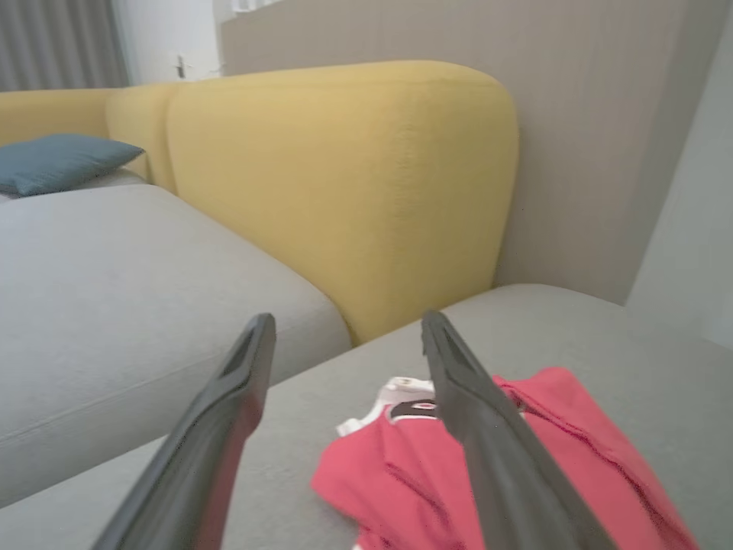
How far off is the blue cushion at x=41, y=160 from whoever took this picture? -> 1.159m
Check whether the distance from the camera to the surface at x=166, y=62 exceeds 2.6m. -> nope
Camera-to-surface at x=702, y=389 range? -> 0.369m
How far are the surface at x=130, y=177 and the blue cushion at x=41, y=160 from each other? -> 0.293m
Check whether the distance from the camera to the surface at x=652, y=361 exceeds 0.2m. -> yep
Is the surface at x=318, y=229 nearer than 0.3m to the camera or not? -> nope
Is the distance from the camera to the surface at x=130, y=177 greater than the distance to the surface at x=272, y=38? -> yep
